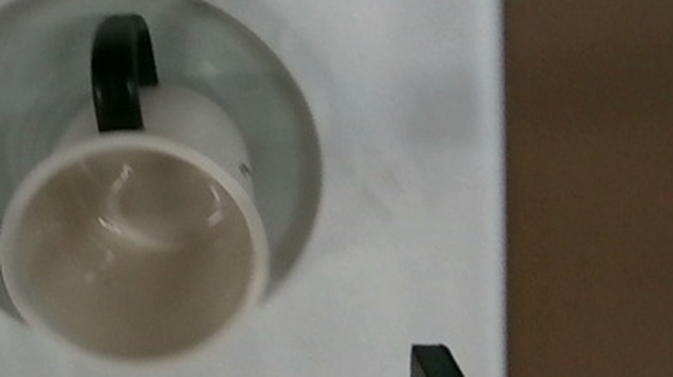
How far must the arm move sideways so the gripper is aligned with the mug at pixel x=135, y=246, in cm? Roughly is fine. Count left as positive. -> 4
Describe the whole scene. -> A white mug with a black handle is tipped on its side on a pale round plate or dish, with its open mouth facing the camera. The plate rests on a white surface, with a brown area beyond its right edge. A small dark piece, probably part of the gripper, pokes in at the bottom.
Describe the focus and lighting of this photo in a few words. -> Slightly blurry and grainy, with dim lighting.
